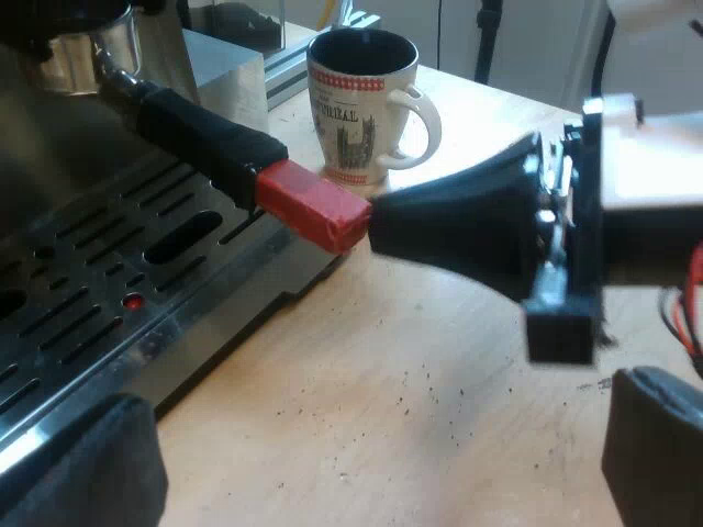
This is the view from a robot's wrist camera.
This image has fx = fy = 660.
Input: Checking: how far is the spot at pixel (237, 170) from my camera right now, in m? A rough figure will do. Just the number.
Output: 0.28
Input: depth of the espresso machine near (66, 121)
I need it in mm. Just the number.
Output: 397
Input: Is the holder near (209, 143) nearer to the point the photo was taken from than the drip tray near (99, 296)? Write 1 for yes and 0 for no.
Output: 1
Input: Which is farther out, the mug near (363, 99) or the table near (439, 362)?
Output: mug
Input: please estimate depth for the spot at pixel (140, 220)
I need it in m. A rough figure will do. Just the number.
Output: 0.40
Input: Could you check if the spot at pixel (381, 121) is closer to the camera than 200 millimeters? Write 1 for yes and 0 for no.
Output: 0
